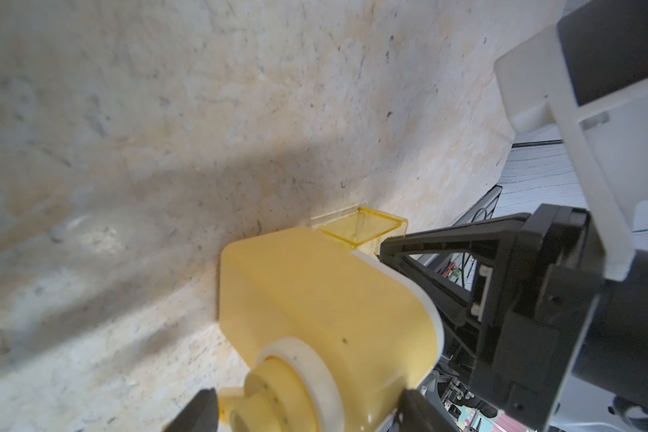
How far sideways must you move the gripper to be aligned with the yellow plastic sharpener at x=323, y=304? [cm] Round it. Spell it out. One centimetre right.
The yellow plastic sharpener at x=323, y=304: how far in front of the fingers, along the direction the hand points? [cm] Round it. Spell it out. One centimetre.
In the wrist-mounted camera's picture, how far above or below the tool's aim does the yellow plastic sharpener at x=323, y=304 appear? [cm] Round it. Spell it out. Three centimetres up.
